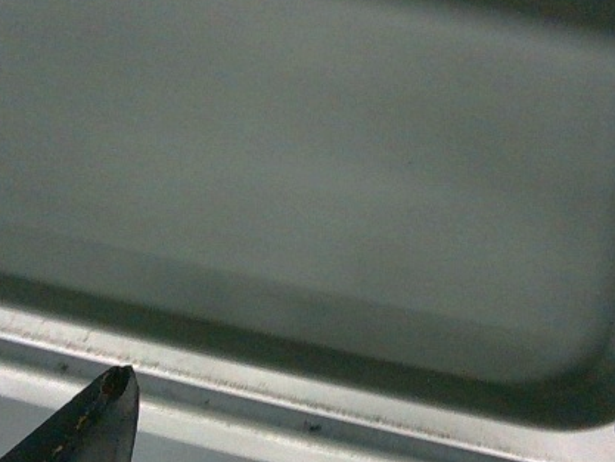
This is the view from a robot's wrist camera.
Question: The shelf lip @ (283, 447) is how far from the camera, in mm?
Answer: 151 mm.

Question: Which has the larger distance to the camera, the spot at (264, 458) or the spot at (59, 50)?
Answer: The spot at (59, 50).

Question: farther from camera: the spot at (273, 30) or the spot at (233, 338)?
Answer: The spot at (273, 30).

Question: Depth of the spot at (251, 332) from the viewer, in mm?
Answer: 157 mm.

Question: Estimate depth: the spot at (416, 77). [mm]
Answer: 182 mm.

